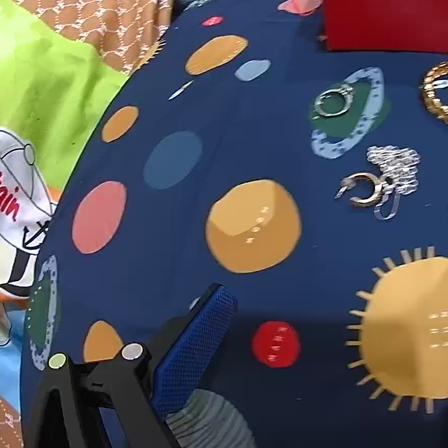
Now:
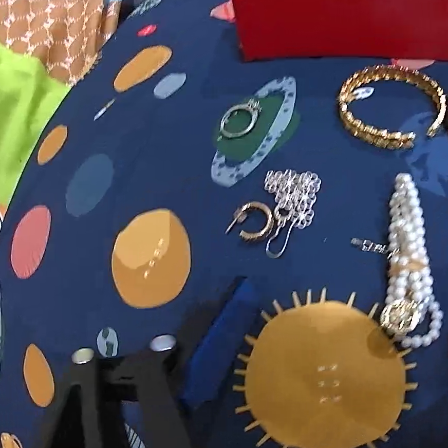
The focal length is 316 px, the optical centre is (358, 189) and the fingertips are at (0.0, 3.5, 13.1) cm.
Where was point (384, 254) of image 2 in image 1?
out of view
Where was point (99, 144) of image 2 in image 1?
[180, 121]
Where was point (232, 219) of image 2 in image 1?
[340, 186]
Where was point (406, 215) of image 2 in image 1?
out of view
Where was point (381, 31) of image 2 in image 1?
out of view
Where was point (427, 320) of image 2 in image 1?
out of view
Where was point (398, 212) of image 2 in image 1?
out of view
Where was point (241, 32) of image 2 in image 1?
[327, 24]
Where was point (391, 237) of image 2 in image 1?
out of view
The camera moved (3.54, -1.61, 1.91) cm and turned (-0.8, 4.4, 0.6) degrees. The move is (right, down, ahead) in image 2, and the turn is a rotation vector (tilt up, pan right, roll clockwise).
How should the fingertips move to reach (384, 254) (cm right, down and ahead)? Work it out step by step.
In image 1: out of view, so can't triangulate
Depth by eye ~ 12.9 cm
Right of the camera = (x - centre x) * depth / focal length = (384 - 358) * 12.9 / 316 = 1.1 cm
Down from the camera = (y - centre y) * depth / focal length = (254 - 189) * 12.9 / 316 = 2.7 cm
Offset = (right, down, depth) - fingertips = (1.1, 2.7, 12.9) - (0.0, 3.5, 13.1) = (1.1, -0.8, -0.2) cm
Between the fingers? yes
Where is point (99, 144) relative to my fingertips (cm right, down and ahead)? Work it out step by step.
In image 1: (180, 121)
Lens distortion: too large to triangulate
Depth by eye ~ 14.9 cm
Right of the camera ~ -16.5 cm
Down from the camera ~ -2.9 cm
Offset = (right, down, depth) - fingertips = (-16.5, -2.9, 14.9) - (0.0, 3.5, 13.1) = (-16.5, -6.4, 1.8) cm
Between the fingers? no
